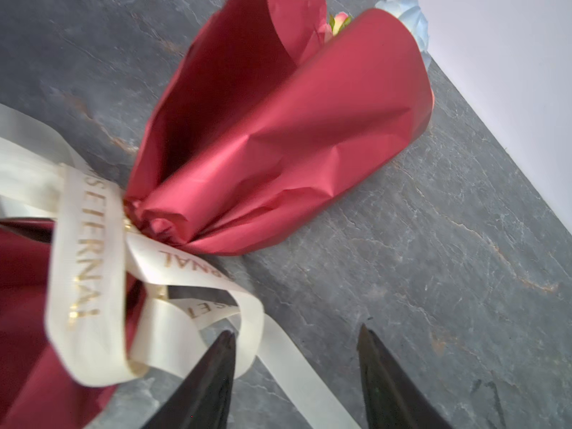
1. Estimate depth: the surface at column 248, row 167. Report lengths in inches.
5.8
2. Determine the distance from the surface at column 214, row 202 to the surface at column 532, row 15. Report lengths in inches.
18.0
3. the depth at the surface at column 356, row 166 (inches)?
7.2
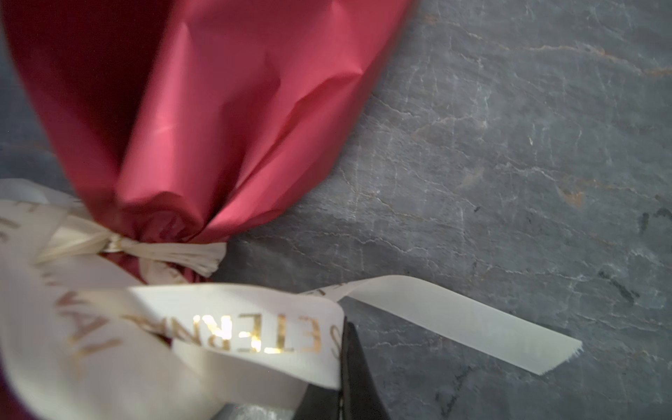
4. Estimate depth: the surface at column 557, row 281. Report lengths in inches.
6.2
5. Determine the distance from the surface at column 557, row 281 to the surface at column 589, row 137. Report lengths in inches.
4.7
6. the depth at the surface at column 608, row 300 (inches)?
6.1
